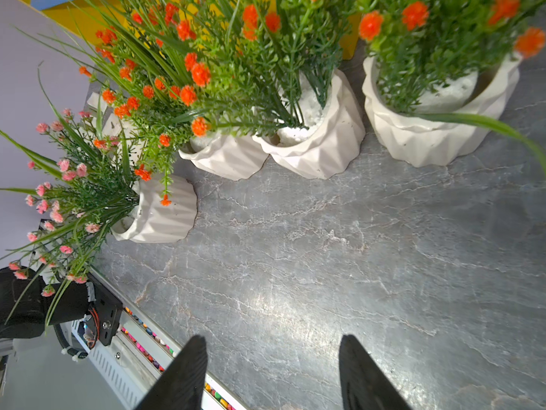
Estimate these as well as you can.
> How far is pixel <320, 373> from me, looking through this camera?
9.6in.
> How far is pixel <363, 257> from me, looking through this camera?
9.3in.
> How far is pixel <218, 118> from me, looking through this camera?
5.3in.
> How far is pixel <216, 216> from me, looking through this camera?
13.2in.
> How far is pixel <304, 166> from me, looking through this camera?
8.7in.
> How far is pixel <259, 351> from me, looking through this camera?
10.9in.
